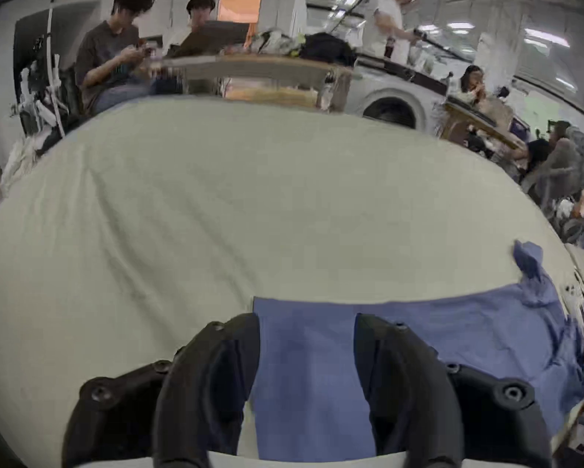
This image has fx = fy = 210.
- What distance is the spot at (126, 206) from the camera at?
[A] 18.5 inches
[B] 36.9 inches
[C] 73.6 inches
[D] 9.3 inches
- D
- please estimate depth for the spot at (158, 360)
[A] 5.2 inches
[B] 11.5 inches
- A
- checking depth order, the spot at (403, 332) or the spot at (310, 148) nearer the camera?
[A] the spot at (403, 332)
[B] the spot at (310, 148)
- A
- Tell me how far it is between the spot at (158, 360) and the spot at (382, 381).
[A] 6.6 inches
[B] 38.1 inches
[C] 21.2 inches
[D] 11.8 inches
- A
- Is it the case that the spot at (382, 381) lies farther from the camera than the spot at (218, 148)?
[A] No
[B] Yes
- A
